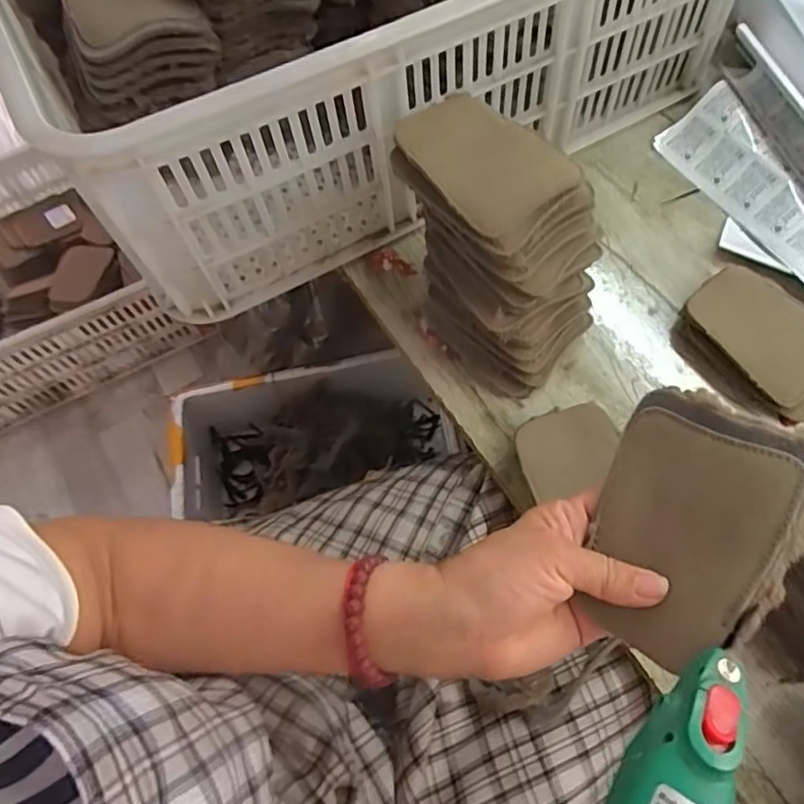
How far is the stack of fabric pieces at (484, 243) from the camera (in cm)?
47.0
